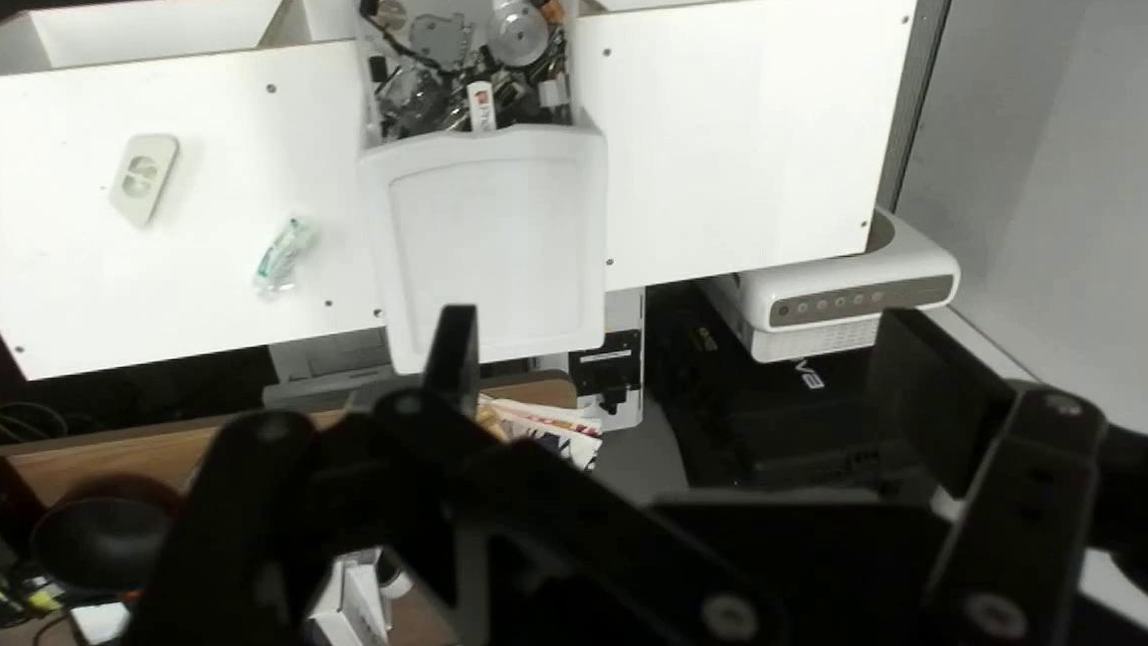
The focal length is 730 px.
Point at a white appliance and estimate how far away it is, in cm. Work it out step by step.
Location: (798, 309)
Edge pixels: (735, 334), (941, 248)
Apparent span = √((941 - 735)² + (334 - 248)²) = 223 px
Real span ≈ 38.1 cm
Distance from the camera = focal length · real span / apparent span = 730 · 38.1 / 223 = 124.7 cm
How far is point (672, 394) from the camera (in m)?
1.579
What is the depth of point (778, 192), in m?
0.773
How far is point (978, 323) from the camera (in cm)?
150.4
